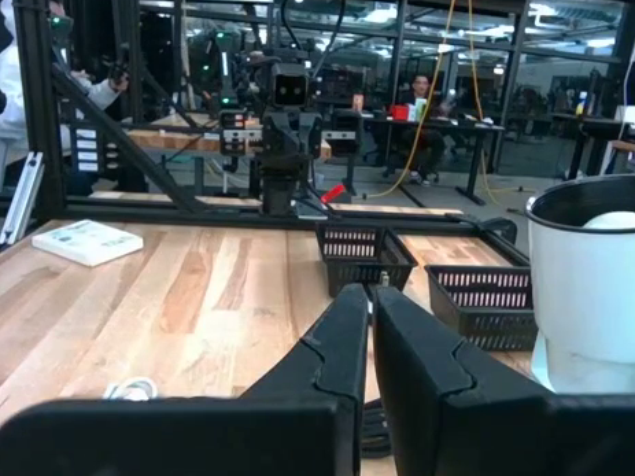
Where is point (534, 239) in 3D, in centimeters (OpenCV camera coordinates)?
(15.1, 0.1, 30.5)

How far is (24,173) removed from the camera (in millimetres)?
676

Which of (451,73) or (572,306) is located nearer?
(572,306)

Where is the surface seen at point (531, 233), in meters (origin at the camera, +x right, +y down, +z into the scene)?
(0.151, -0.003, 0.309)

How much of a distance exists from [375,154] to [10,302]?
166.52 inches

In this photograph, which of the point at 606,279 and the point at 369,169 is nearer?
the point at 606,279

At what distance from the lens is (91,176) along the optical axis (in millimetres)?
1769

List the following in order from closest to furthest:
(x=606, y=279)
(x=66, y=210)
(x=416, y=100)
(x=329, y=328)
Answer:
(x=329, y=328), (x=606, y=279), (x=66, y=210), (x=416, y=100)

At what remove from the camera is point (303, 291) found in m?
0.554

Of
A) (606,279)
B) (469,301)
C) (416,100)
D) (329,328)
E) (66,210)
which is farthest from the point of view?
(416,100)

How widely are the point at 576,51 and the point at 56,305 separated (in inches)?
202.24

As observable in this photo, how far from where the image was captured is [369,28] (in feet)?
13.924

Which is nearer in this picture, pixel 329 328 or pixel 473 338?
pixel 329 328

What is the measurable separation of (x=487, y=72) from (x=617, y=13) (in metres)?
1.374

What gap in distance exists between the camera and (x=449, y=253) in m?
0.721

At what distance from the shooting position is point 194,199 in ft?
2.512

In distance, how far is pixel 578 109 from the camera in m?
4.087

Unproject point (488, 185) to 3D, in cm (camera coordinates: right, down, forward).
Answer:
(178.9, -54.5, 459.2)

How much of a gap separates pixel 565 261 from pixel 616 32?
17.176 feet

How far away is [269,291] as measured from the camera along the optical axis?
54.7 centimetres

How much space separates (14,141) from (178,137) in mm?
729

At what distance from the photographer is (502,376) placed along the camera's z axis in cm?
6.3

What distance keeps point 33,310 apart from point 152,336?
0.445ft
